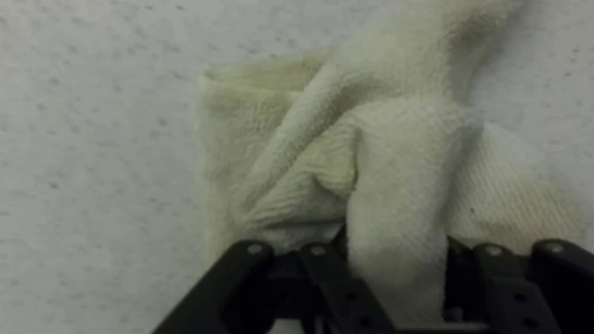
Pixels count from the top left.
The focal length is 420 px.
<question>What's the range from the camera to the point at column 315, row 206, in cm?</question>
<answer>Close to 14.1 centimeters.</answer>
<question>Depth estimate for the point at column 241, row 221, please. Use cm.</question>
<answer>About 14.9 centimeters.</answer>
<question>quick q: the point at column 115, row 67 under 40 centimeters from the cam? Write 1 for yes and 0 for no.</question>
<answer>1</answer>
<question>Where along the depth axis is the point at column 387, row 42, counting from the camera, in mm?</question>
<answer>Close to 138 millimeters.</answer>
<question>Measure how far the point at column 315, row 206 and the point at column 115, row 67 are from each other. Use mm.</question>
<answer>approx 86 millimeters</answer>
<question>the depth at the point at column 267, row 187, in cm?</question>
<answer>14.3 centimeters or so.</answer>
